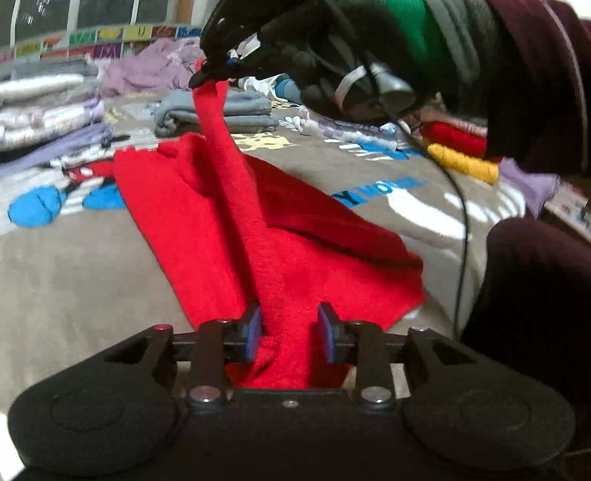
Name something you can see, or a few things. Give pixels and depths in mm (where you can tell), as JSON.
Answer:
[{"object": "patterned bed blanket", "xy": [69, 264], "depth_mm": 162}, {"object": "red sweater", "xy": [197, 210], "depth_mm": 224}, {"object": "cable", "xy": [464, 210]}]

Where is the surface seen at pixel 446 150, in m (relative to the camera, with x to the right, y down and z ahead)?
(0.329, -0.197, 0.546)

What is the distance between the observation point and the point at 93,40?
0.986 meters

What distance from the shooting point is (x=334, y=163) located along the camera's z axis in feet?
1.400

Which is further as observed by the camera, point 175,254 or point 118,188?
point 118,188

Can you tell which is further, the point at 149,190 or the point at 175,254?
the point at 149,190

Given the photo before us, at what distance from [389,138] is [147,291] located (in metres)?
0.553

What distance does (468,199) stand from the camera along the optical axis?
16.28 inches

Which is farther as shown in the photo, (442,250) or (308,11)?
(442,250)

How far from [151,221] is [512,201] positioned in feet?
2.200

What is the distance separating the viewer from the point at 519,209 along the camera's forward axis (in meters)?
0.498

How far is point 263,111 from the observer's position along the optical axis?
52.0 centimetres

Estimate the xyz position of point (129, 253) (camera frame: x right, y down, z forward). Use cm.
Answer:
(-12.2, 0.9, 18.7)

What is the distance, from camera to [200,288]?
0.168 meters

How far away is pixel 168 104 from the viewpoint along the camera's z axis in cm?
44.5

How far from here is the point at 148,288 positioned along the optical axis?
0.164 metres

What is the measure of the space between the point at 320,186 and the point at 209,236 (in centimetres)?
17.9

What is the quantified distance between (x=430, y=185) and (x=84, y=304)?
18.45 inches
